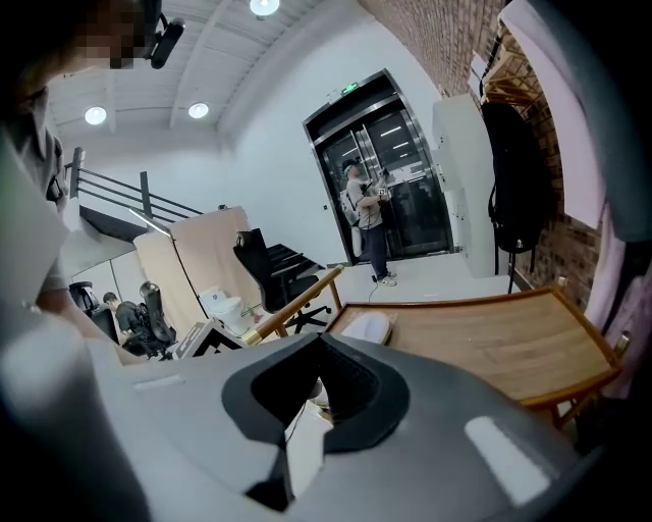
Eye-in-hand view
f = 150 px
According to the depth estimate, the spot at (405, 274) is 6.6 ft from the camera.
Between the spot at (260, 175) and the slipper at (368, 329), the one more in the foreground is the slipper at (368, 329).
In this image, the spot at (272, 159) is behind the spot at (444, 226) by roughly 4.0 ft.
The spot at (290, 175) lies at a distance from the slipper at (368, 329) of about 11.9 ft.
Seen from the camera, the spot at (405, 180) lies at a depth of 7.3 ft.
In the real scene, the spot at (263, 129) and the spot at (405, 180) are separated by 11.9 ft, point to point.
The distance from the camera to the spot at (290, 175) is 10.5 ft.
